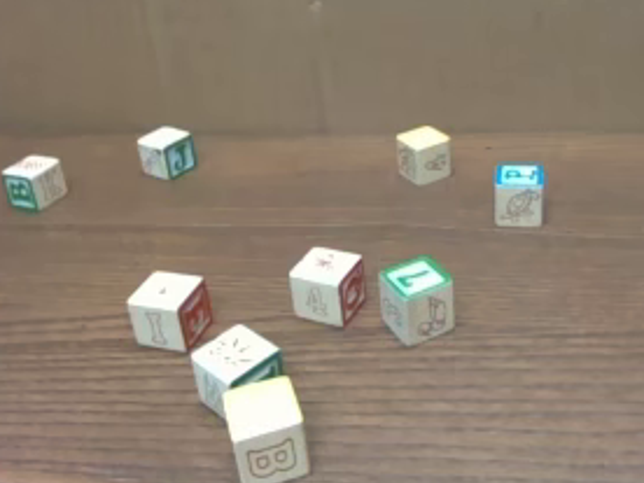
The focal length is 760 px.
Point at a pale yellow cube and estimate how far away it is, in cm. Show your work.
Location: (264, 414)
Edges: (256, 384), (279, 482)
Size in pixels = √((279 - 256)² + (482 - 384)²) = 101 px
Actual size ≈ 4.1 cm
Depth = focal length × actual size / size in pixels = 760 × 4.1 / 101 = 30.9 cm
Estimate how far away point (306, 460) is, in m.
0.32
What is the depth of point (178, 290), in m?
0.40
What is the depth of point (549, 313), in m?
0.41
